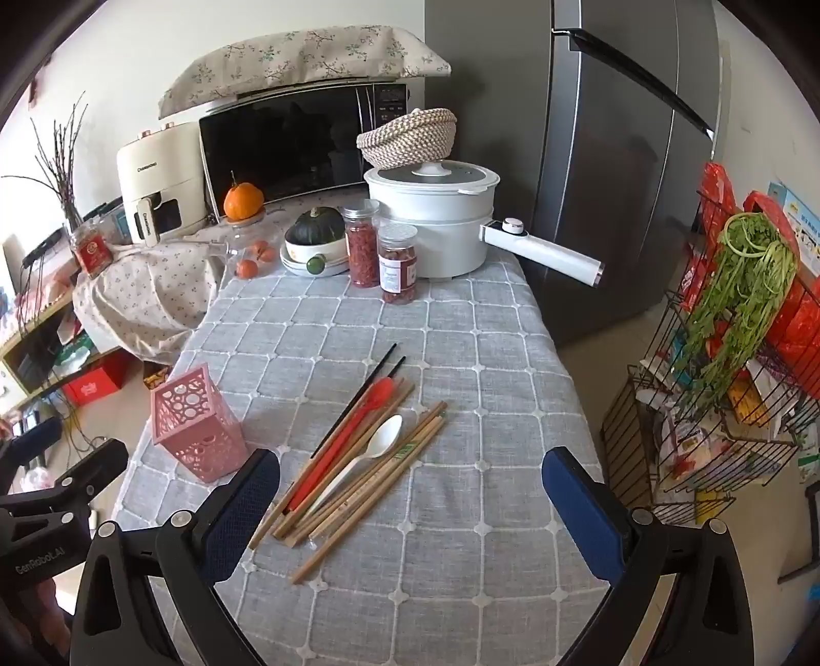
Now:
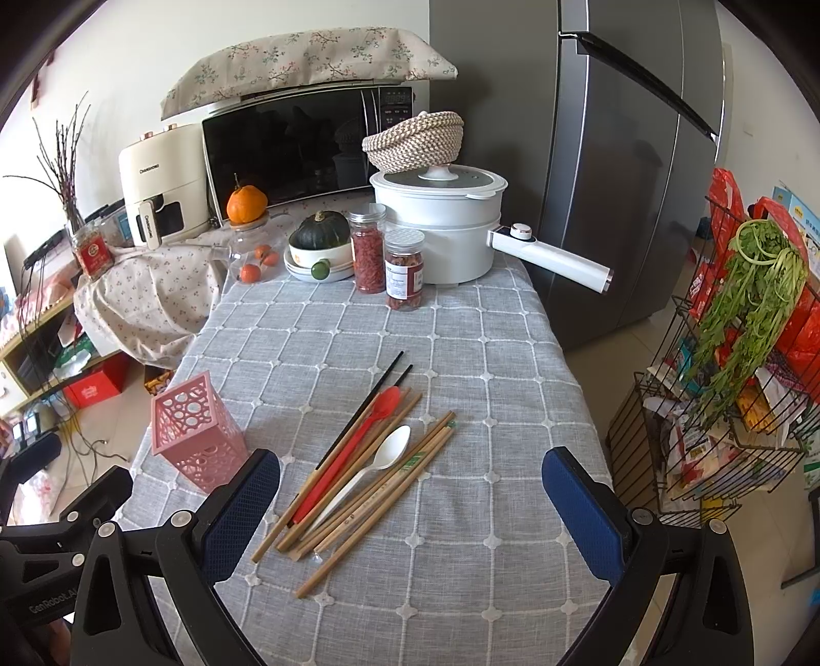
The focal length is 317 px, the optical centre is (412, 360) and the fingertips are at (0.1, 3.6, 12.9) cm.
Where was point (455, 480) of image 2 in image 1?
[447, 468]
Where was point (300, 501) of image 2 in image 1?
[295, 489]
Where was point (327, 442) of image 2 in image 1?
[322, 432]
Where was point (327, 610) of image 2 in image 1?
[322, 596]
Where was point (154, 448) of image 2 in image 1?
[153, 439]
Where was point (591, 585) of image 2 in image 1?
[581, 573]
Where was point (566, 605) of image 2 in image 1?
[556, 592]
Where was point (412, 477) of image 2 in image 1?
[404, 465]
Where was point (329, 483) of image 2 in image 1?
[323, 471]
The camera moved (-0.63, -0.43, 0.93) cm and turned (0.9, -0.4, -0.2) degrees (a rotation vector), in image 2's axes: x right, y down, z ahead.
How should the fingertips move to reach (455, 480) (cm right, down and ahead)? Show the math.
In image 1: (447, 468)
Lens distortion: small
Corrected for the turn = (447, 468) rotated by (-0.9, 0.4, 0.2) degrees = (449, 474)
Shift in x = 449 - 455 = -6 px, too small to triangulate
Estimated depth: about 29.8 cm
Right of the camera: about 4.3 cm
Down from the camera: about 12.0 cm
Offset = (right, down, depth) - fingertips = (4.3, 12.0, 29.8) - (0.1, 3.6, 12.9) = (4.2, 8.4, 16.9) cm
Between the fingers? no
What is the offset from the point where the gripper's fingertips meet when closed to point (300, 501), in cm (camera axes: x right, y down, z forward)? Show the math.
In image 1: (295, 489)
Lens distortion: too large to triangulate
Estimated depth: about 26.9 cm
Right of the camera: about -10.7 cm
Down from the camera: about 13.6 cm
Offset = (right, down, depth) - fingertips = (-10.7, 13.6, 26.9) - (0.1, 3.6, 12.9) = (-10.8, 10.0, 14.0) cm
Between the fingers? no
